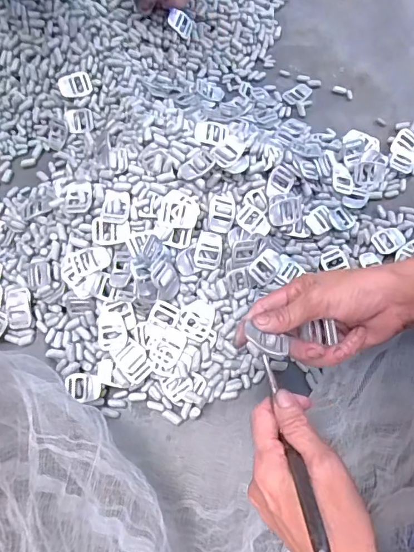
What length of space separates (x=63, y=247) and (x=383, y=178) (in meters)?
0.395

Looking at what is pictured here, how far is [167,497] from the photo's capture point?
413 mm

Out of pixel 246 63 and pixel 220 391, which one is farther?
pixel 246 63

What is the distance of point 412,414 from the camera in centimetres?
39.0

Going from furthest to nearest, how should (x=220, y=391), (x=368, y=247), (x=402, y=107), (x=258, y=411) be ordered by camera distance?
(x=402, y=107), (x=368, y=247), (x=220, y=391), (x=258, y=411)

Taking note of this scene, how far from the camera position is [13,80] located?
55.5 centimetres

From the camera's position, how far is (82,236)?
46.7cm

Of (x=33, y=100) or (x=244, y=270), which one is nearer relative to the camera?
(x=244, y=270)

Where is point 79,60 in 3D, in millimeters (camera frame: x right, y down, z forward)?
(-157, -265, 535)

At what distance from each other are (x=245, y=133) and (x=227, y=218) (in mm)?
110

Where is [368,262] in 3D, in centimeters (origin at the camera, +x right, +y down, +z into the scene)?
(18.6, -1.5, 50.1)

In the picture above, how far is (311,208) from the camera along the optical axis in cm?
51.8

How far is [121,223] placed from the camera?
1.496 ft

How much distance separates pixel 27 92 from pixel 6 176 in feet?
0.362

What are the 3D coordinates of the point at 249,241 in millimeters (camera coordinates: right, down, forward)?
(46, -38, 472)

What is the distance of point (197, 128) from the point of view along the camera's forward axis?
0.486 meters

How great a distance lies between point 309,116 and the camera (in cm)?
58.2

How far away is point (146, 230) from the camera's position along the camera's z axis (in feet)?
1.502

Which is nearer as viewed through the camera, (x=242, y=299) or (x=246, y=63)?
(x=242, y=299)

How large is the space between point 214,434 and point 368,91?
49.2 centimetres

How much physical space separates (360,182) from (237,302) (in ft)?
0.748

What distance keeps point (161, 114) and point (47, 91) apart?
154 millimetres

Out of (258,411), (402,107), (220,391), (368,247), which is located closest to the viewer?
(258,411)
